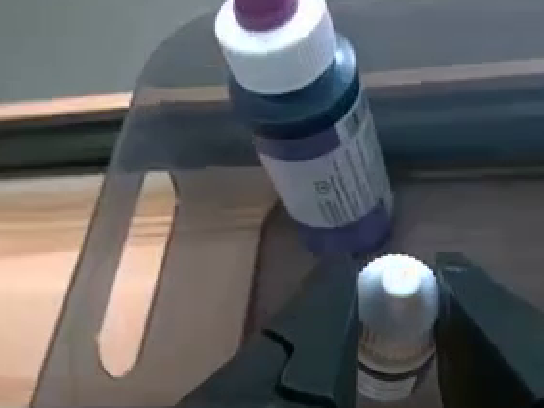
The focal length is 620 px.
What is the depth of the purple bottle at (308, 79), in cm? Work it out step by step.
Actual span ≈ 3.3 cm
Edges: (231, 101), (357, 66)
Span in the image = √((357 - 231)² + (101 - 66)²) = 131 px
Distance = focal length × actual span / span in the image = 620 × 3.3 / 131 = 15.6 cm
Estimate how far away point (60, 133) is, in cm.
25.9
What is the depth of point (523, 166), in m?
0.22
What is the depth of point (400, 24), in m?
0.27
